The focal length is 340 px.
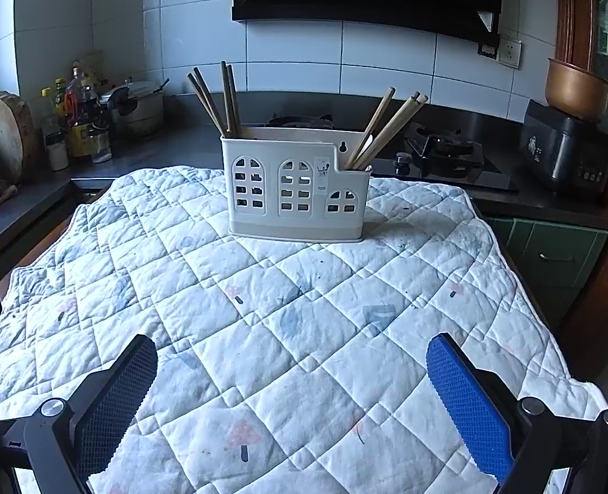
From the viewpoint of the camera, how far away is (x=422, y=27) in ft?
2.83

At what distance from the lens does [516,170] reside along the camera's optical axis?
887 mm

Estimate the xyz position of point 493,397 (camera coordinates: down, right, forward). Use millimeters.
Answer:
(40, 50, 72)

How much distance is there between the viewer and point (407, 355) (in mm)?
307

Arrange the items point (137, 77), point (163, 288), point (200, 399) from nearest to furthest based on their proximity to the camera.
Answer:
point (200, 399), point (163, 288), point (137, 77)

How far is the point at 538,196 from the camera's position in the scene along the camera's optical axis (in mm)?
738

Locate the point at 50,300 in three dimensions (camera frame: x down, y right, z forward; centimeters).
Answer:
(7.0, -32.5, 33.7)

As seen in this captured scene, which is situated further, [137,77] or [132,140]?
[137,77]

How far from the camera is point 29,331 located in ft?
0.95

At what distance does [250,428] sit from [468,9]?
1.25 meters

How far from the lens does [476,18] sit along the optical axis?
82.6 cm

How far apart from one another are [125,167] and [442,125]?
41.29 inches

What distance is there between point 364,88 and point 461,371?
115.9cm

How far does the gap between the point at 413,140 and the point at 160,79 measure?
3.099 ft

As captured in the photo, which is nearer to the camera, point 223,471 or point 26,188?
point 223,471

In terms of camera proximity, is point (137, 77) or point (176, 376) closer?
point (176, 376)

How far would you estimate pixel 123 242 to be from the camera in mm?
456

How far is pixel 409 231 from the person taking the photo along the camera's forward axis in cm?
50.3

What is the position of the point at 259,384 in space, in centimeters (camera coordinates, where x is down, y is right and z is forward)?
(12.1, -3.8, 27.7)

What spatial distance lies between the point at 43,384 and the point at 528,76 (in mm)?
1544

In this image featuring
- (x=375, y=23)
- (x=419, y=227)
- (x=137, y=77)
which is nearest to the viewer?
(x=419, y=227)

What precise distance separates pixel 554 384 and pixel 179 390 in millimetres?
370

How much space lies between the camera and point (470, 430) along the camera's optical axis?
0.245 ft
